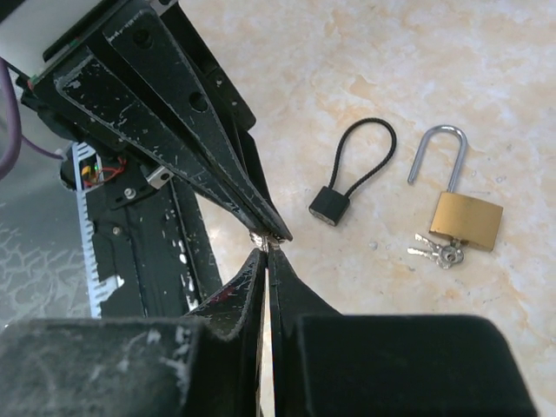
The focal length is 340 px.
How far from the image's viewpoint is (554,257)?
30.7 cm

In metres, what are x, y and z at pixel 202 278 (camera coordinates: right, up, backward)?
(-0.085, -0.076, -0.385)

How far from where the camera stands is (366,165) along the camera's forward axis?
0.382 m

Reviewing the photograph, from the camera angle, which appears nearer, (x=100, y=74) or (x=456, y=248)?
(x=100, y=74)

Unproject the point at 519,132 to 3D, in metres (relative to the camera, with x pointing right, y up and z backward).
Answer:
(0.254, 0.083, -0.355)

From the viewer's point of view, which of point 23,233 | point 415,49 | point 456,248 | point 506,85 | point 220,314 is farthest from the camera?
point 23,233

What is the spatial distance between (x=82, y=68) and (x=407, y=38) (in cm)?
41.7

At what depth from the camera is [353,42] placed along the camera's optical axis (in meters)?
0.448

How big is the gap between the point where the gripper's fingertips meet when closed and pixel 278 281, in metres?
0.047

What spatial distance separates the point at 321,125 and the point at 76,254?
1.132 ft

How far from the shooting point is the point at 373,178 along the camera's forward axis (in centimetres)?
37.5

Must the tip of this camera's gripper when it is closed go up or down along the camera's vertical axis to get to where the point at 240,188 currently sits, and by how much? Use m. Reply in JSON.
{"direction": "up", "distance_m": 0.031}

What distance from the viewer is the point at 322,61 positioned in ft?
1.473

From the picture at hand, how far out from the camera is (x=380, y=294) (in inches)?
13.04

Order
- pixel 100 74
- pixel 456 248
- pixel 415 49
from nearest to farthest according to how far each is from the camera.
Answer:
pixel 100 74, pixel 456 248, pixel 415 49

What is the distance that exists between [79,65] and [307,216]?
10.88 inches

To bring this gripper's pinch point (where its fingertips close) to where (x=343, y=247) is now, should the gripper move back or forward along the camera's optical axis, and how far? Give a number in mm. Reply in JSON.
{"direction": "forward", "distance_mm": 207}

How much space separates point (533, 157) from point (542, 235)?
0.083 m

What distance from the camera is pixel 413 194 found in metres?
0.358

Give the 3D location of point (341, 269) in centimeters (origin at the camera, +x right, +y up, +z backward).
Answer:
(6.5, -6.0, -34.8)

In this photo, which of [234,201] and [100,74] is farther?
[234,201]

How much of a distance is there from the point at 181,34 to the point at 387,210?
10.45 inches

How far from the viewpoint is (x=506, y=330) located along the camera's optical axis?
0.296 metres

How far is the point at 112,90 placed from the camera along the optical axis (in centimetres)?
14.1

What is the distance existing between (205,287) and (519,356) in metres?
0.304

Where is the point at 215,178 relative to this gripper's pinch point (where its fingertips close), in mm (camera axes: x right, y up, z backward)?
(-26, 36, -15)

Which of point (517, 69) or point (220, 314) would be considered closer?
point (220, 314)
